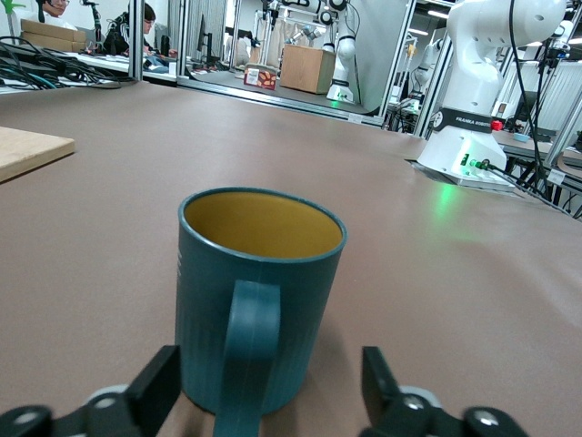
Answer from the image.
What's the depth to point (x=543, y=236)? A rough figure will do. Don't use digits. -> fifty-five centimetres
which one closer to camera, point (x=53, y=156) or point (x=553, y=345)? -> point (x=553, y=345)
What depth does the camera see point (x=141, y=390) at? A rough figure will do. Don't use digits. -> twelve centimetres
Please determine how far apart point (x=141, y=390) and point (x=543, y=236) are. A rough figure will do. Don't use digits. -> sixty-two centimetres
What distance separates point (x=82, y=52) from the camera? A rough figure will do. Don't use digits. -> two hundred twenty centimetres
